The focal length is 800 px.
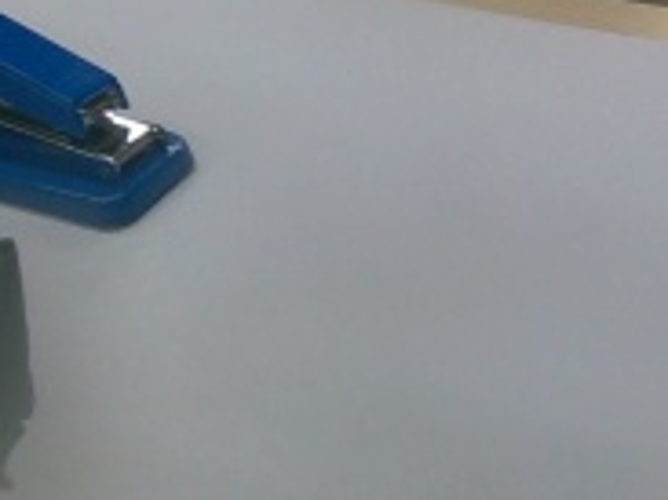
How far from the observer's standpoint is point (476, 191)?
272 mm

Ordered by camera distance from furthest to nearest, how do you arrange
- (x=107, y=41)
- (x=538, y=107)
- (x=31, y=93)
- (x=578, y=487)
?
(x=107, y=41) → (x=538, y=107) → (x=31, y=93) → (x=578, y=487)

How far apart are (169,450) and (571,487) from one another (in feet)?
0.30

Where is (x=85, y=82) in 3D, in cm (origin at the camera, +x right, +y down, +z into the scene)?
(-8.2, -5.6, 25.9)

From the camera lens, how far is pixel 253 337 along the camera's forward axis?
0.718 ft

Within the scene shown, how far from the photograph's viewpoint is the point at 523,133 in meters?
0.30

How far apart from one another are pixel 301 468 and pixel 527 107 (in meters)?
0.19

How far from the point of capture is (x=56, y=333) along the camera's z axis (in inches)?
8.67

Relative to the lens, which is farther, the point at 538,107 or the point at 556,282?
the point at 538,107

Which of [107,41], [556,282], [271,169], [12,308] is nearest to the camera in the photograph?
[12,308]

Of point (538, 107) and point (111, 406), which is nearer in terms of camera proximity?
point (111, 406)

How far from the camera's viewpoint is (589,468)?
184mm

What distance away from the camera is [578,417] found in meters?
0.20

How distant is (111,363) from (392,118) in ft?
0.50

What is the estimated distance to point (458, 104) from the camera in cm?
32.1

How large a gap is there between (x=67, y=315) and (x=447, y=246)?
115 mm

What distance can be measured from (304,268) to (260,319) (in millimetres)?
25

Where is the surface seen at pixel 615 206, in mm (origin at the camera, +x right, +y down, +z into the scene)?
(94, -15, 264)

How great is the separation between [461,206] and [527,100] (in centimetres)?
8.2

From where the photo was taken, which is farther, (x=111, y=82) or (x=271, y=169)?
(x=271, y=169)

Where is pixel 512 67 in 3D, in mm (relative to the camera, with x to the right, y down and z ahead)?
(79, -81, 346)

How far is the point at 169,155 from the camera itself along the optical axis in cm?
27.3

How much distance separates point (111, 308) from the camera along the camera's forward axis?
0.23 metres
